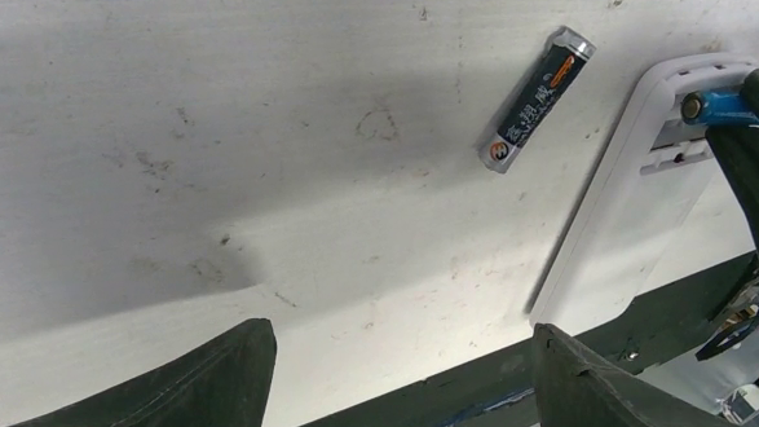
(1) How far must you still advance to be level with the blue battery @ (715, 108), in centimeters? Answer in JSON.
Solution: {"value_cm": 6.7}
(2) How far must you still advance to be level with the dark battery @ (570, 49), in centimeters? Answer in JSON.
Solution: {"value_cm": 5.3}
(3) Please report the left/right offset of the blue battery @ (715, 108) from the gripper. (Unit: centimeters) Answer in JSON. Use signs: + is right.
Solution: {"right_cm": 9.6}
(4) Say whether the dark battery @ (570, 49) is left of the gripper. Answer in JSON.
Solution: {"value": false}
